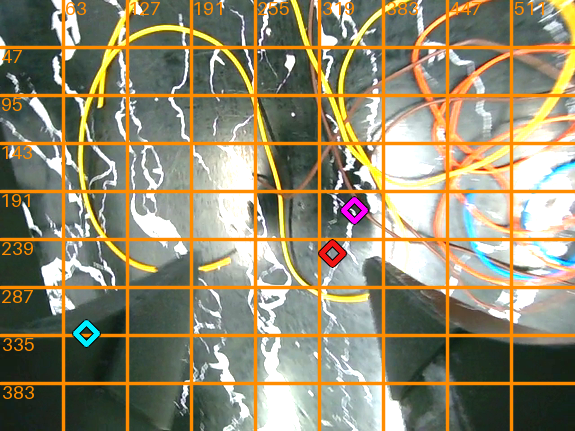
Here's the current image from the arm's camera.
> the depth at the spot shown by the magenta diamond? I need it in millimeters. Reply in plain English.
It's roughly 197 mm from the lens.
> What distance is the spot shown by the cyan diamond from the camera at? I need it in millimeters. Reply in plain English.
The spot shown by the cyan diamond sits about 62 mm away.
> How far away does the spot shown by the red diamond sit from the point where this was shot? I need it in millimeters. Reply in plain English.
I'd say 205 mm.
